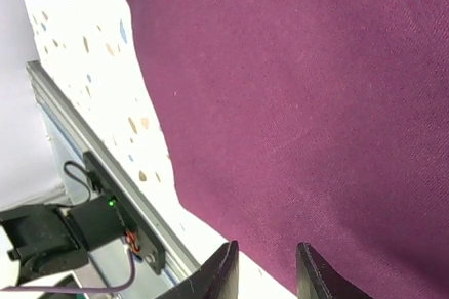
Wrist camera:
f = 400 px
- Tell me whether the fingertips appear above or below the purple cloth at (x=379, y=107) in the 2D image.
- below
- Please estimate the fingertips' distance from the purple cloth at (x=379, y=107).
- 6.4 cm
